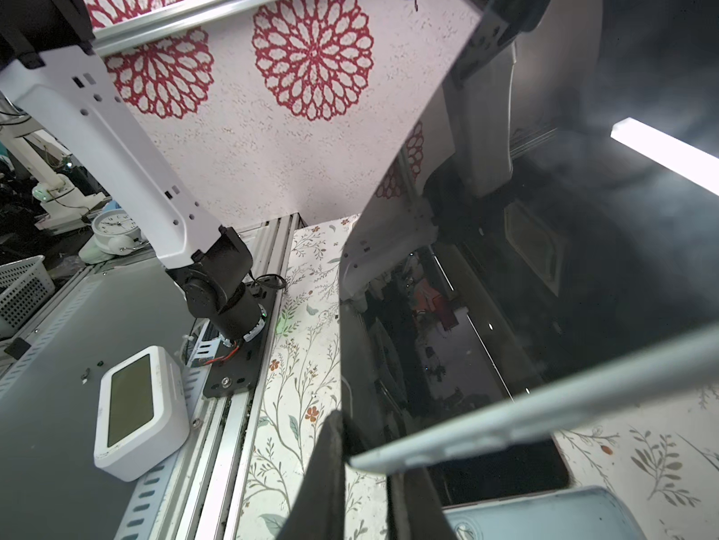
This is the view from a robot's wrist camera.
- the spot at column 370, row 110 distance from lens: 59.3 cm
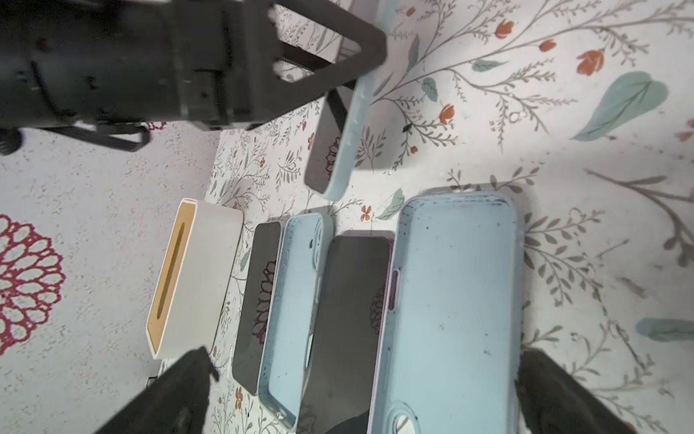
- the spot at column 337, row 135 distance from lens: 19.1 cm
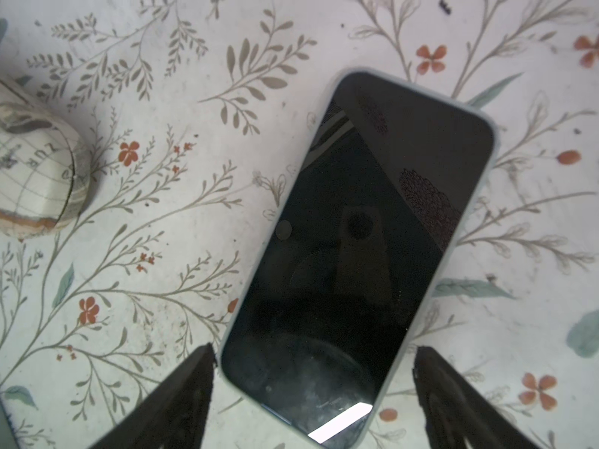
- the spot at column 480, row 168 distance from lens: 10.3 cm
